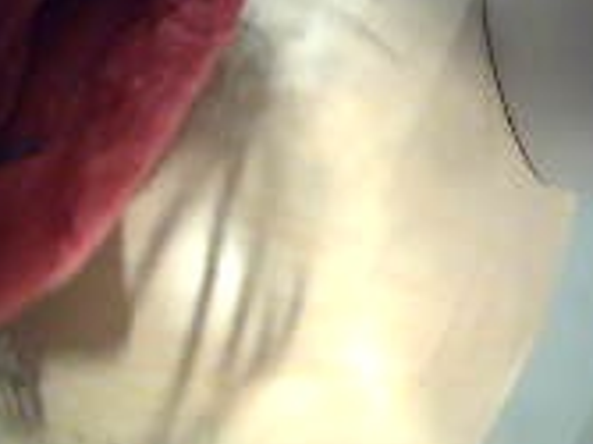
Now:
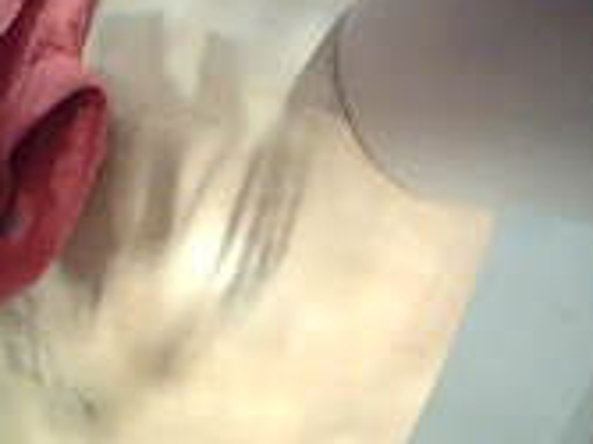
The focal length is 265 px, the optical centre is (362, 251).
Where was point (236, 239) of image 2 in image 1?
[396, 207]
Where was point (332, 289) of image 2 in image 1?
[473, 279]
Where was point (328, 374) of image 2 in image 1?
[448, 382]
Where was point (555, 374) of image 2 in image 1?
[576, 374]
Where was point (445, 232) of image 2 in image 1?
[550, 223]
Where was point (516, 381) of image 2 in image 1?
[536, 382]
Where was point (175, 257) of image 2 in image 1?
[313, 225]
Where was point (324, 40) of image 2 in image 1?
out of view
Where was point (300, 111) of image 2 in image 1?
[464, 63]
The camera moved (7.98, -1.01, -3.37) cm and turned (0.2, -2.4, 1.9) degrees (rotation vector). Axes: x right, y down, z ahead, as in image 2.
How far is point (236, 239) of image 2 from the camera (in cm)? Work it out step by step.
In image 1: (396, 207)
Lens distortion: too large to triangulate
Depth ≈ 12.7 cm
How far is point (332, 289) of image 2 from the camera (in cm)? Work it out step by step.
In image 1: (473, 279)
Lens distortion: small
Without the rotation = (473, 279) rotated by (-0.2, 2.4, -1.9) degrees = (487, 277)
Shift in x = 487 - 332 = 155 px
Pixels from centre = 487 - 362 = 125 px
Depth = (focal length · move right - pixels from centre · move ahead) / shift = (265 · 7.98 - 125 · (-3.37)) / 155 = (2114.7 - (-421.25)) / 155 = 2535.95 / 155 = 16.4 cm
